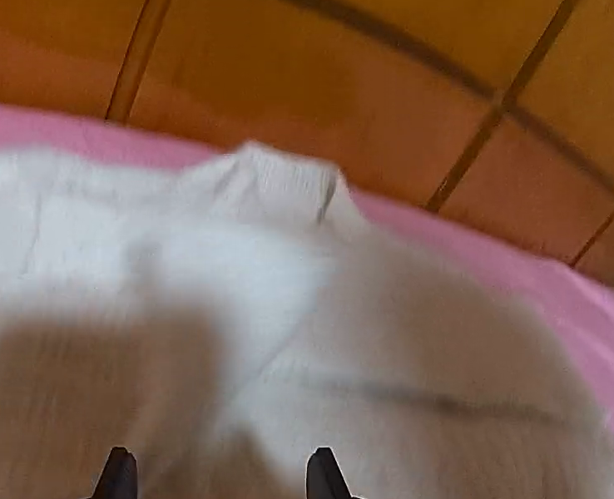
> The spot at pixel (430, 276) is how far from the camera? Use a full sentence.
The spot at pixel (430, 276) lies at roughly 33.5 centimeters from the camera.
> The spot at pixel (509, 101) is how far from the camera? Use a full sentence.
The spot at pixel (509, 101) lies at roughly 55.9 centimeters from the camera.
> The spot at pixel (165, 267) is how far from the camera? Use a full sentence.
The spot at pixel (165, 267) lies at roughly 22.1 centimeters from the camera.
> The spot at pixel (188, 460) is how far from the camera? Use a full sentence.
The spot at pixel (188, 460) lies at roughly 16.7 centimeters from the camera.
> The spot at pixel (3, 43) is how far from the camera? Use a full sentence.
The spot at pixel (3, 43) lies at roughly 34.7 centimeters from the camera.
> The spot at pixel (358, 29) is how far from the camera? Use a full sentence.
The spot at pixel (358, 29) lies at roughly 45.5 centimeters from the camera.
